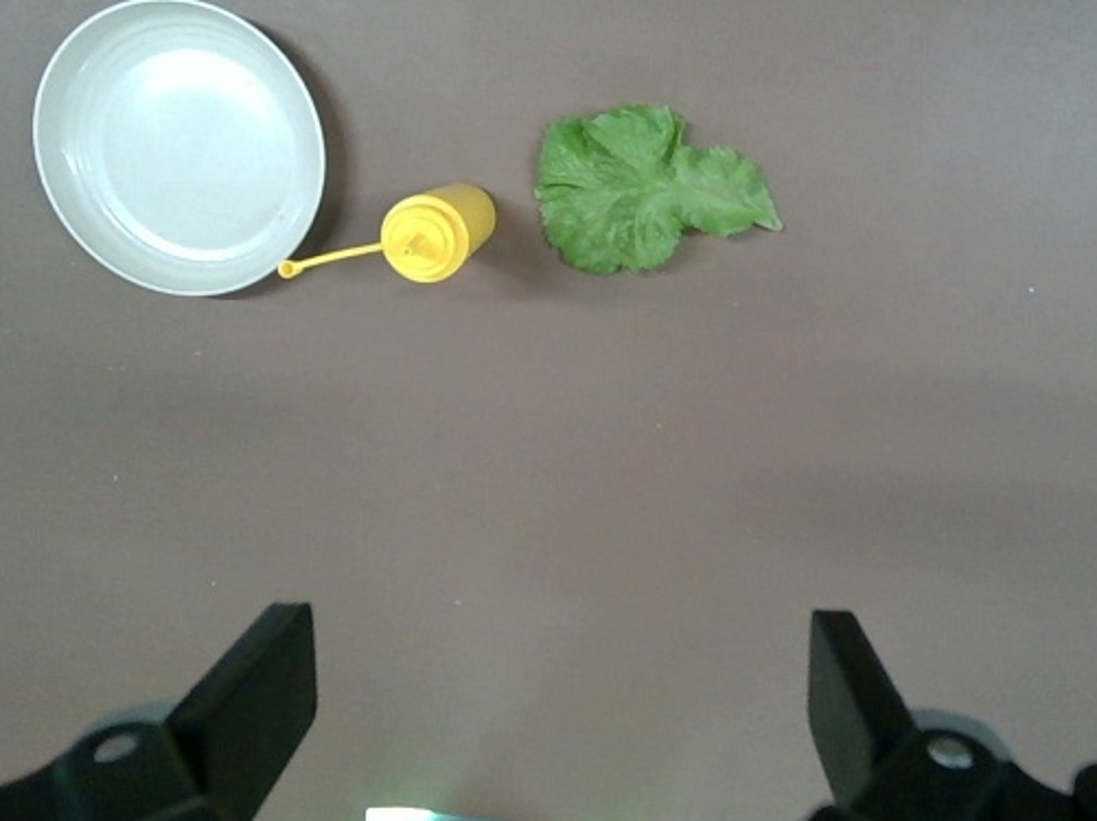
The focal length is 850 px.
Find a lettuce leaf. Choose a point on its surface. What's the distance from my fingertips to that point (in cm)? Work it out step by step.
Where the fingertips would meet: pixel (569, 629), depth ≈ 16.4 cm
Lettuce leaf: pixel (622, 184), depth ≈ 58.2 cm
Ahead = object depth - fingertip depth = 58.2 - 16.4 = 41.8 cm
Right of the fingertips ≈ 0.9 cm
Down from the fingertips ≈ -15.3 cm
Distance = sqrt(ahead^2 + right^2 + down^2) = sqrt(41.8^2 + 0.9^2 + (-15.3)^2) = 44.5 cm
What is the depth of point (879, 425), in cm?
62.7
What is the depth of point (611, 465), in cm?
63.7
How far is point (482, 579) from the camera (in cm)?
65.8
